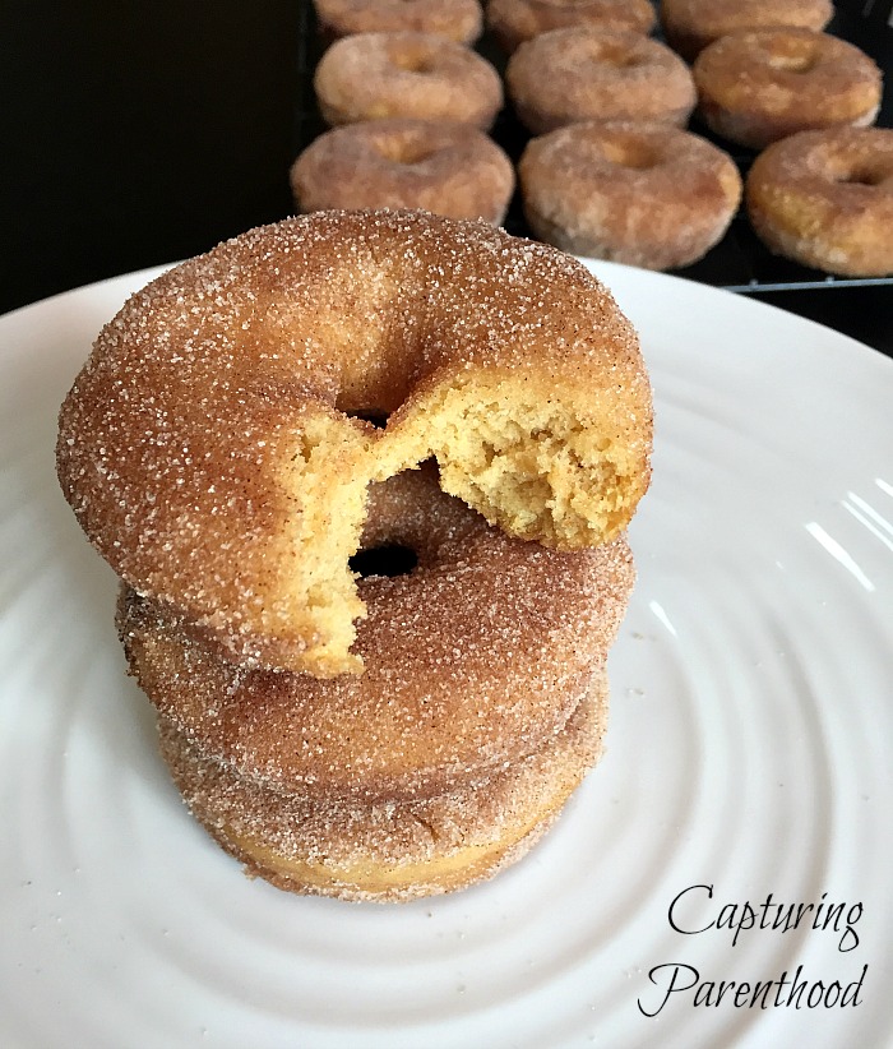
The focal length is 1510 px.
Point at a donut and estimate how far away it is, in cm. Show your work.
Position in the image: (296, 396)
Edges: (66, 488), (633, 340)
Apparent span = √((633 − 66)² + (488 − 340)²) = 586 px
True span ≈ 7.7 cm
Depth = focal length × true span / apparent span = 1510 × 7.7 / 586 = 19.8 cm
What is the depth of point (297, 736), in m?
0.196
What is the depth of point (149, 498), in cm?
18.6
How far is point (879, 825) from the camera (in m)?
0.219
